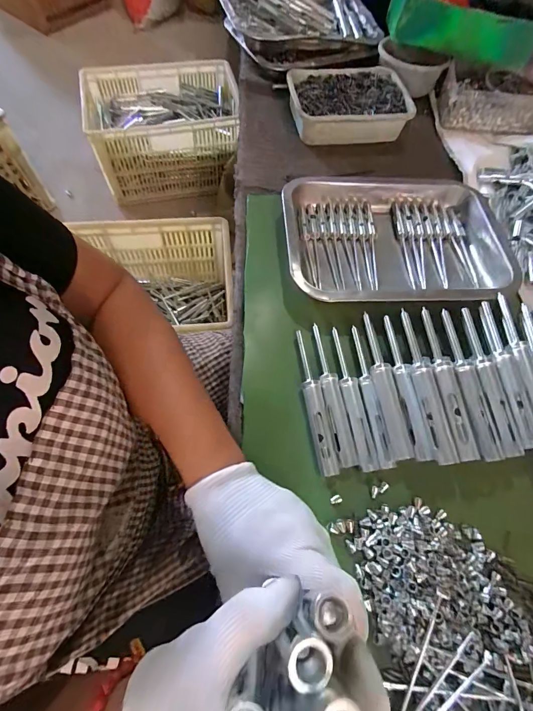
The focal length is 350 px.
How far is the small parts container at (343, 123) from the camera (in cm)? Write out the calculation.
Edges: (289, 109), (414, 104)
Actual size ≈ 19.5 cm
Size in pixels = √((414 - 289)² + (109 - 104)²) = 125 px
Distance from the camera = focal length × actual size / size in pixels = 350 × 19.5 / 125 = 54.6 cm
